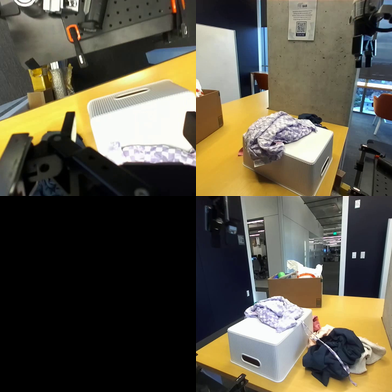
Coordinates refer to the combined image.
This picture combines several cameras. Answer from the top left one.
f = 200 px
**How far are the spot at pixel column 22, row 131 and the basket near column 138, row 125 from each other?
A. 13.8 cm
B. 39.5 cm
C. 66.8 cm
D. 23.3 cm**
B

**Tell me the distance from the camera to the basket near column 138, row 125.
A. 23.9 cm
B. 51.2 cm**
B

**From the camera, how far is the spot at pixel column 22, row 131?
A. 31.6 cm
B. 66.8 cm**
B

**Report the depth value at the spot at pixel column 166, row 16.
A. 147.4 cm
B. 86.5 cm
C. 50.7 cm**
C

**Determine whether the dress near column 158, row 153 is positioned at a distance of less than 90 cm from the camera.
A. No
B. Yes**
B

